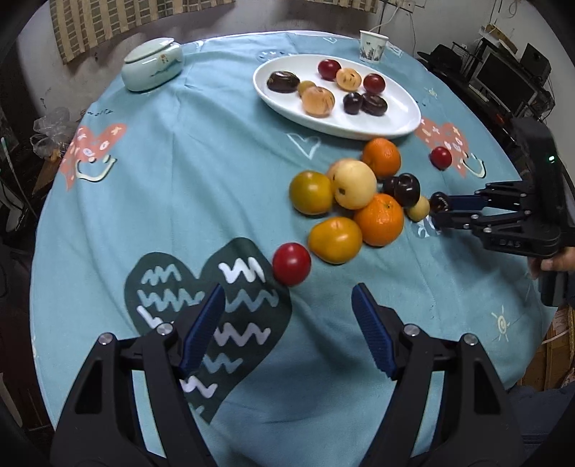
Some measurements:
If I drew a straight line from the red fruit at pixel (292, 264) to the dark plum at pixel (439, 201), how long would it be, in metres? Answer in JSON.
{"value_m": 0.171}
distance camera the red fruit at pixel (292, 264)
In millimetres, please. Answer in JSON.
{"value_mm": 156}
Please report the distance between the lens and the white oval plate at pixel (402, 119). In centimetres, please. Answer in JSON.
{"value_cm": 27.3}
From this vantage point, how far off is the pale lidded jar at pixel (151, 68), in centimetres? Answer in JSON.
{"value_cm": 26.0}
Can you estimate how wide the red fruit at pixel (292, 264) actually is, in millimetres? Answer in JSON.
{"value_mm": 29}
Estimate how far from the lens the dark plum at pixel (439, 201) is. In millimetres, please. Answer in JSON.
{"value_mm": 194}
